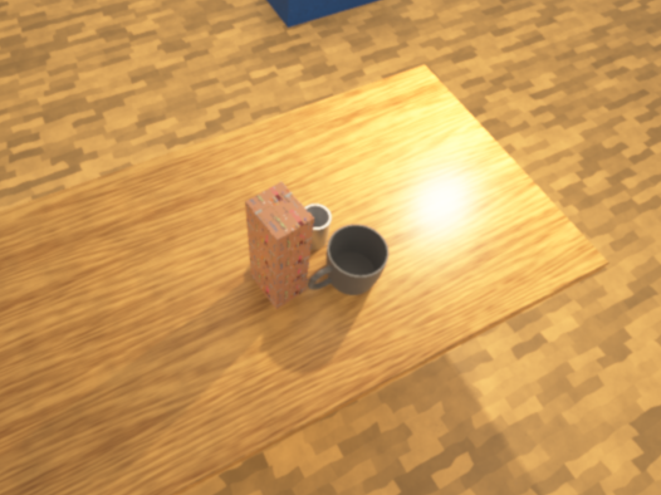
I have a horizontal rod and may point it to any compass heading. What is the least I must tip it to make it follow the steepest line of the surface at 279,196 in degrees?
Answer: 0 degrees
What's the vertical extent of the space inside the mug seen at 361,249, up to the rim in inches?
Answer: 2.9 inches
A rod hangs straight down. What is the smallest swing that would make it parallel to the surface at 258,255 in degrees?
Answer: 0 degrees
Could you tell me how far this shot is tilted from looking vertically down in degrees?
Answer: 31 degrees
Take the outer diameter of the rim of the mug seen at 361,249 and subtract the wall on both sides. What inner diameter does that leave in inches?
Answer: 3.5 inches
